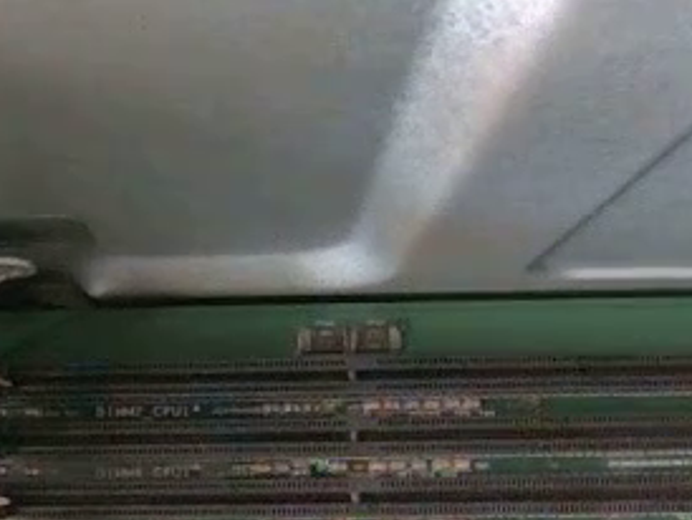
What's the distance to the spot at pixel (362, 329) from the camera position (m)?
0.173 m or so.
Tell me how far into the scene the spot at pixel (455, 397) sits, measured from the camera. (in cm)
Somewhere near 17.1 cm.
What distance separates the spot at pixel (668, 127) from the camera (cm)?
The depth is 10.8 cm.
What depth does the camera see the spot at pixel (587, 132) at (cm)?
Estimated at 10.8 cm.
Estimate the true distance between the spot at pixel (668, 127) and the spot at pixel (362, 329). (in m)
About 0.076 m, straight-line.
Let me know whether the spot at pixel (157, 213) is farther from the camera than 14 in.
No.
